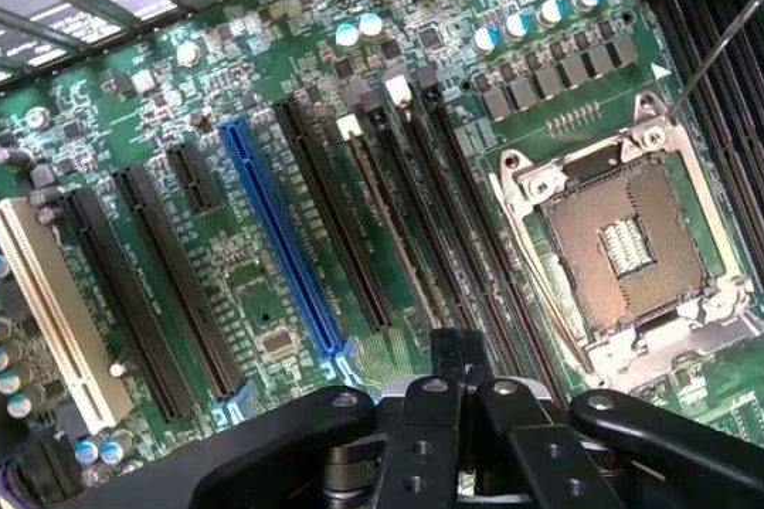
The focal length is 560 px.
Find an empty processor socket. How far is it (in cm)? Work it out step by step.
Pixel: (630, 253)
Edge pixels: (597, 177), (657, 315)
Apparent span = √((657 − 597)² + (315 − 177)²) = 150 px
Actual span ≈ 5.8 cm
Depth = focal length × actual span / apparent span = 560 × 5.8 / 150 = 21.7 cm
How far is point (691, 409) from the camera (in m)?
0.217
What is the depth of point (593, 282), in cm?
21.1
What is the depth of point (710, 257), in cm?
21.5
